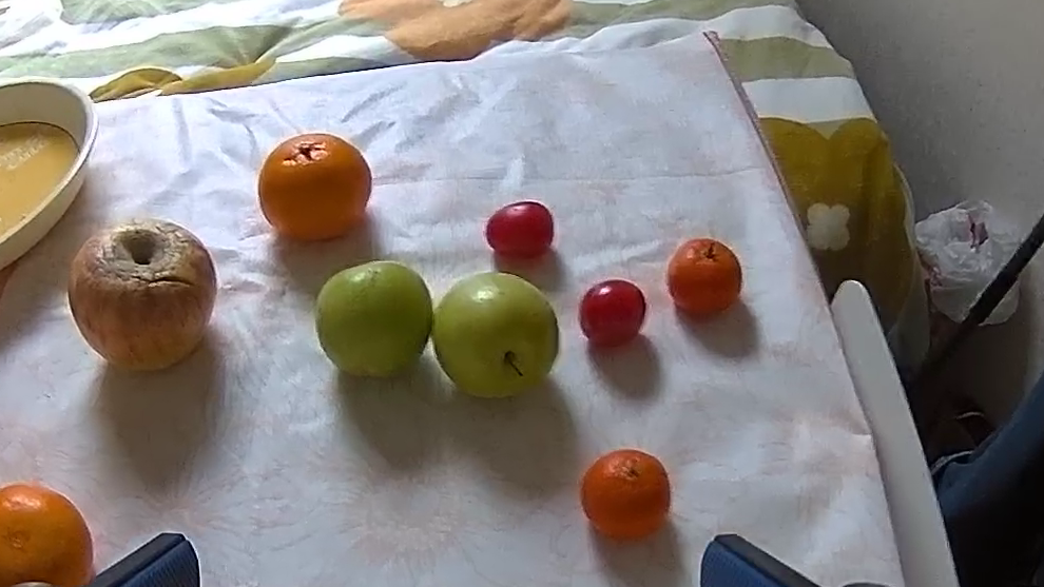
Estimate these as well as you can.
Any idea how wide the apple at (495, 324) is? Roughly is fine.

2 inches.

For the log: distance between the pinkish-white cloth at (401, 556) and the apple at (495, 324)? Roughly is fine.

4 inches.

